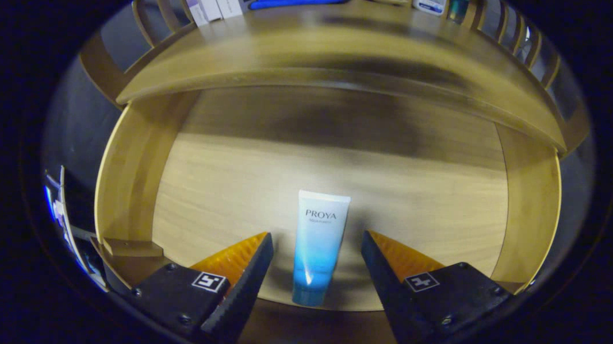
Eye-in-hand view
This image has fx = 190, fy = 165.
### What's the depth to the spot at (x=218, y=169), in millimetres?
197 mm

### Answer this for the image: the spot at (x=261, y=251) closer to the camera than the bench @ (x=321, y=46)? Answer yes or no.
no

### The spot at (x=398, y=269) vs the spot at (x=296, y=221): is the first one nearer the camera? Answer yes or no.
yes

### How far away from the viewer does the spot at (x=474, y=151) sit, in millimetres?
164 mm

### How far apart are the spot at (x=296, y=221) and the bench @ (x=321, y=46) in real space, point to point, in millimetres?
165 mm

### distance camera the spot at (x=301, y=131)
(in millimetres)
201 mm

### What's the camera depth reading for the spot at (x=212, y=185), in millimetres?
191 mm

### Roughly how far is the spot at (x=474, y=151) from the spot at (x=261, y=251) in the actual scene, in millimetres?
272 mm

